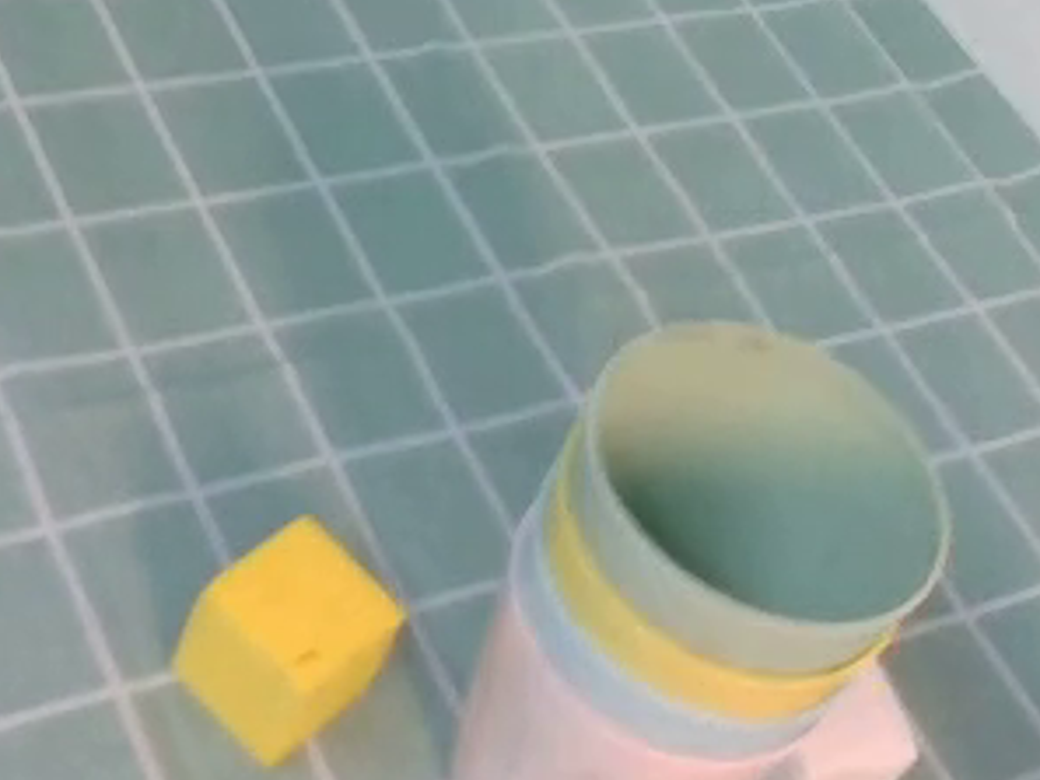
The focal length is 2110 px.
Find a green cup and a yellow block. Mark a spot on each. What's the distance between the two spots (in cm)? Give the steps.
Green cup: at (754, 498), depth ~ 46.3 cm
Yellow block: at (288, 631), depth ~ 47.1 cm
Gap across the image ~ 10.7 cm
Depth gap = 47.1 - 46.3 = 0.8 cm
Total distance = sqrt(gap across the image**2 + depth gap**2) = sqrt(10.7**2 + 0.8**2) = 10.7 cm
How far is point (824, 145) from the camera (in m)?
0.705
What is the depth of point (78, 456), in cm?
52.9
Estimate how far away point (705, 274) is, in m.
0.643
